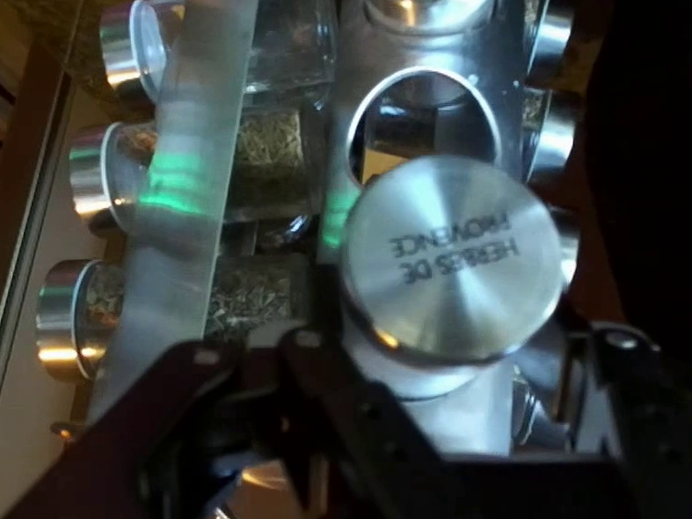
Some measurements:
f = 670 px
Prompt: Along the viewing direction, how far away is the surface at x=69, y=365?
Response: It's 18.4 centimetres away.

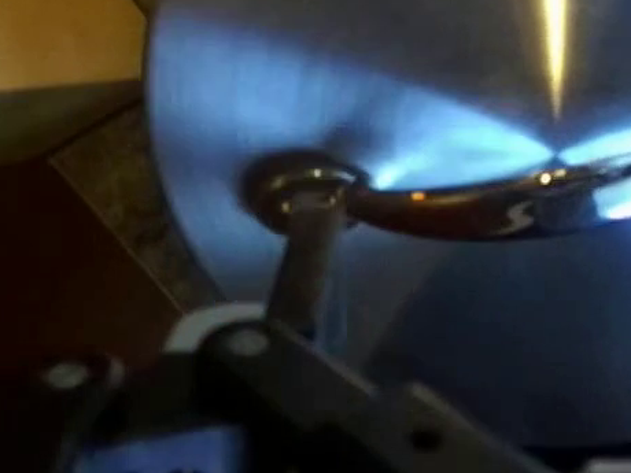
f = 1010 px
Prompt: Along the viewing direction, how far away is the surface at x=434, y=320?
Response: It's 24.9 centimetres away.

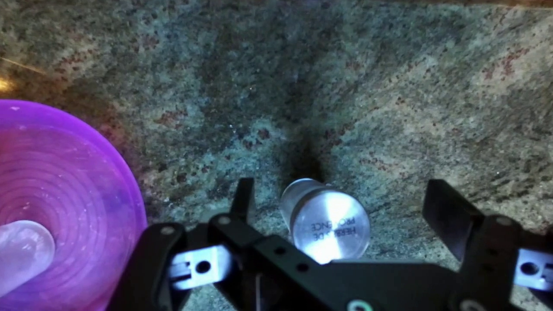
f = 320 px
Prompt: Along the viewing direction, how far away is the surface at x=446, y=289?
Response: It's 8.2 centimetres away.

